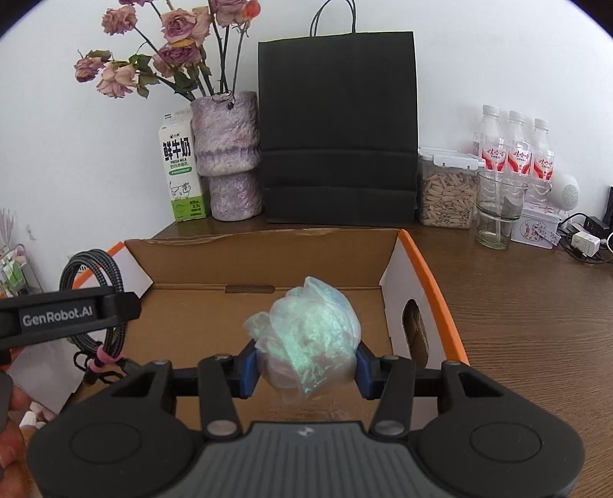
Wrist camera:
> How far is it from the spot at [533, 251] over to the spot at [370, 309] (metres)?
0.337 metres
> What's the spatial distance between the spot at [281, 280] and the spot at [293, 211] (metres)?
0.204 metres
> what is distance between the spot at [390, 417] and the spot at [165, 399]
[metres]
0.060 metres
